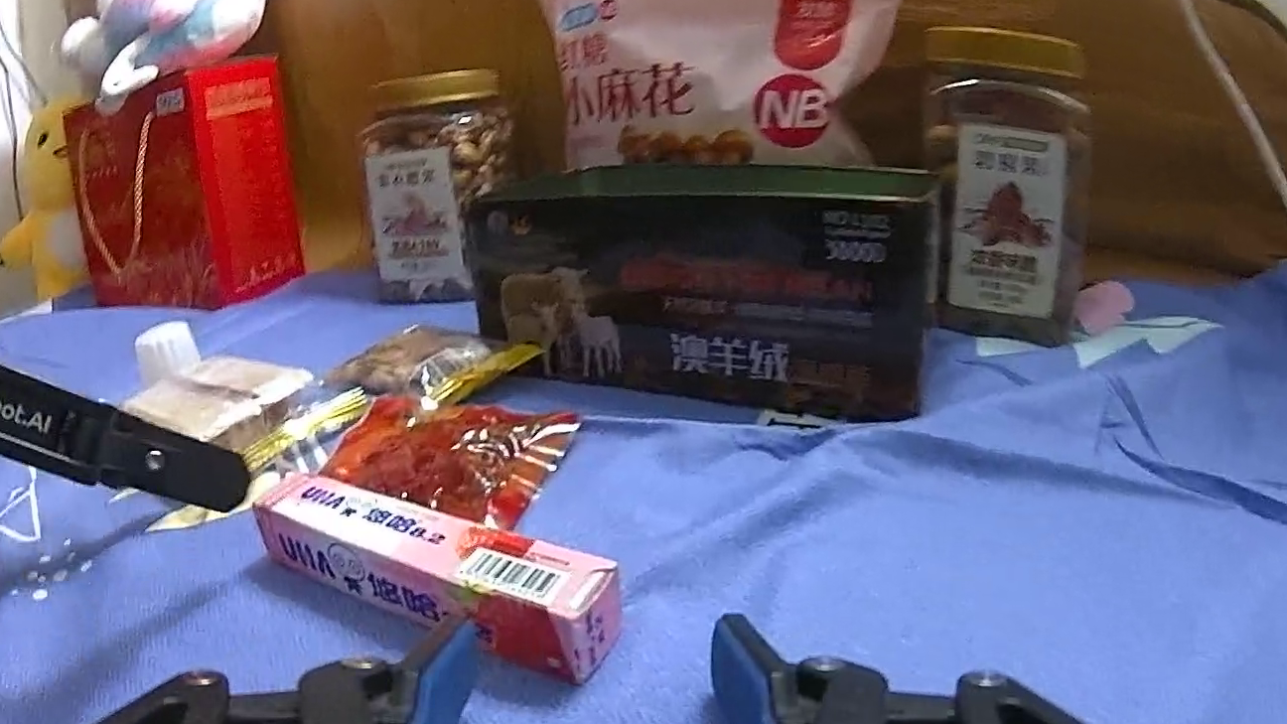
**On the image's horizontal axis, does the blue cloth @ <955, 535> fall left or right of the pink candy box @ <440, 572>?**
right

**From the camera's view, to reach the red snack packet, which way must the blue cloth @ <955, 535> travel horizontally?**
left

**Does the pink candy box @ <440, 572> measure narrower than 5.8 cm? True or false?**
true

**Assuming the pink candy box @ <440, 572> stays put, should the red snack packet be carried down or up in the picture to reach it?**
down

